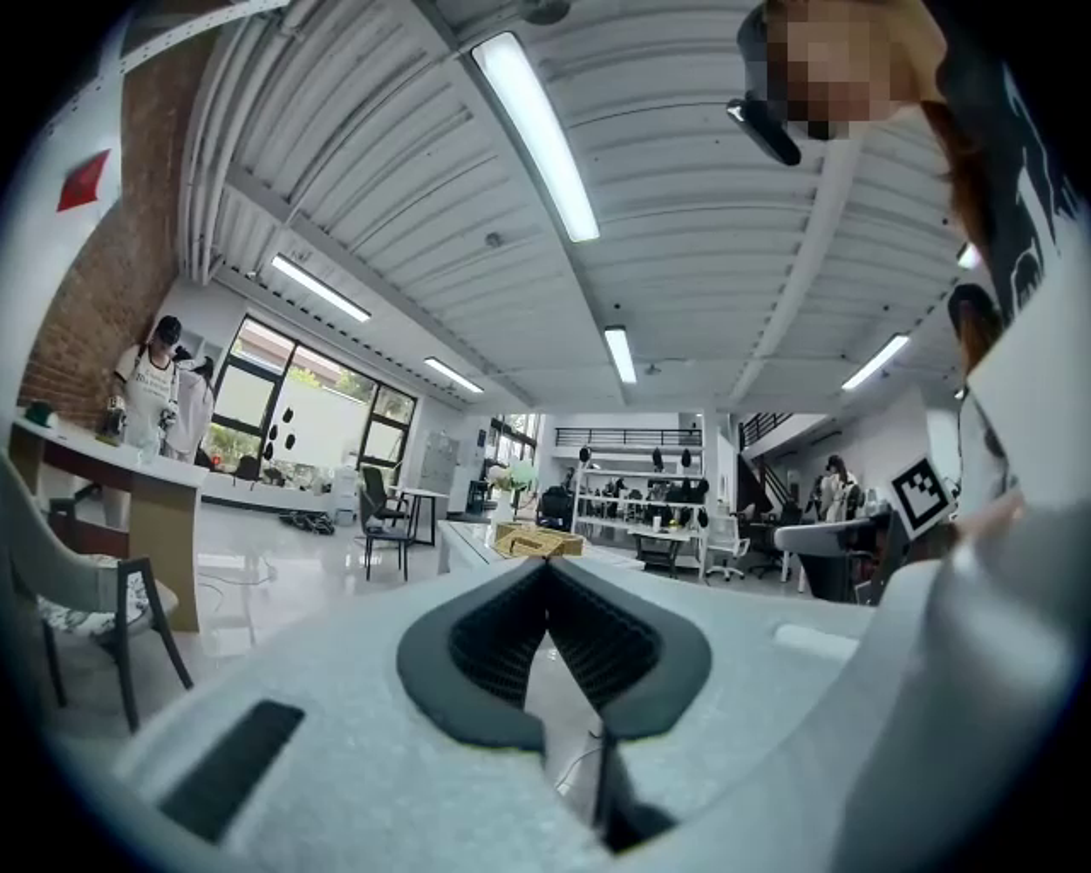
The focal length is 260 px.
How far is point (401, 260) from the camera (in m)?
2.077
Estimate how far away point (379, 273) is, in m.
2.236
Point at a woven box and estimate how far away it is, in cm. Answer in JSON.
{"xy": [536, 539], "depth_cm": 73.0}
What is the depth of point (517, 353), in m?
3.718
